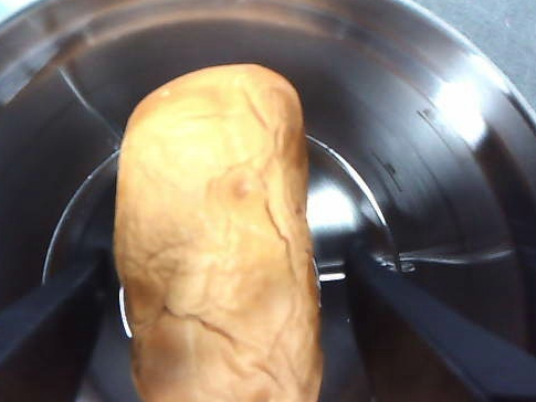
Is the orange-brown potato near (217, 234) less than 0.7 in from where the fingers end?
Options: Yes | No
No
